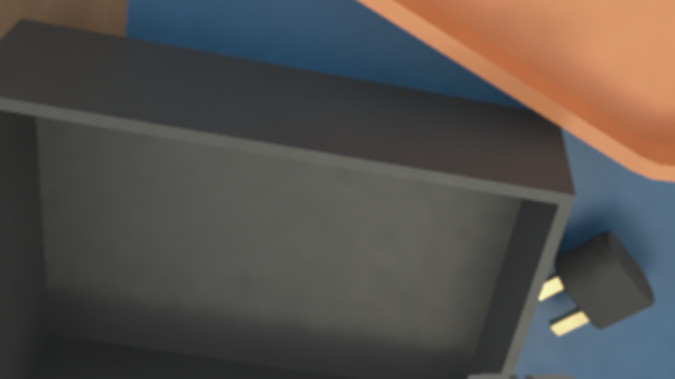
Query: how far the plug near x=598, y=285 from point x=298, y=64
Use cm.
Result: 14.6
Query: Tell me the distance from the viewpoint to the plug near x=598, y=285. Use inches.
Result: 13.6
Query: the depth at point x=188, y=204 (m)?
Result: 0.364
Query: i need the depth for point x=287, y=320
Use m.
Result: 0.396
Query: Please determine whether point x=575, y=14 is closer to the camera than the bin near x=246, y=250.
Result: Yes.
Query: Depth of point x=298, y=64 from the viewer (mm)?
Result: 326
